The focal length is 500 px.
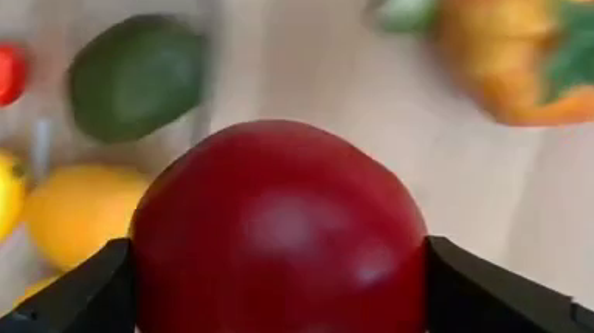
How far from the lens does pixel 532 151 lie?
0.875 ft

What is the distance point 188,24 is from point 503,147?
0.553ft

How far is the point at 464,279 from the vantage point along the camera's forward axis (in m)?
0.089

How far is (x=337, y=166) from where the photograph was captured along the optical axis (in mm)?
96

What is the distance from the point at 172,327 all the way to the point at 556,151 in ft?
0.769

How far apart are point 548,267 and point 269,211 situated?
0.806 ft

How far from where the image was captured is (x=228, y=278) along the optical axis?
86 millimetres

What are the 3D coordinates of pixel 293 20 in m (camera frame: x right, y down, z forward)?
(-0.002, -0.070, 0.250)

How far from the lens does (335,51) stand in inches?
9.99

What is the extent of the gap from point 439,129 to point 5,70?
0.215 metres

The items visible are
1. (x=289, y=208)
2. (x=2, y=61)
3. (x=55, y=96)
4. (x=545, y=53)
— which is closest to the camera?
(x=289, y=208)

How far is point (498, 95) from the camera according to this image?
210mm

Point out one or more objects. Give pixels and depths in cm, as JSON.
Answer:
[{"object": "red apple", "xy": [279, 271], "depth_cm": 8.6}, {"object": "orange pepper", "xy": [554, 19], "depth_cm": 18.6}]

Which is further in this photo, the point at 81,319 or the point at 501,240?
the point at 501,240

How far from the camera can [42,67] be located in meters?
0.260

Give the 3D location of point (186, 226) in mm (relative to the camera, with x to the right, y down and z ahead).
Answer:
(-20, 11, 89)

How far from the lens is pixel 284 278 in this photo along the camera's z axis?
0.086 m

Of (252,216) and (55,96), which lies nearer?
(252,216)
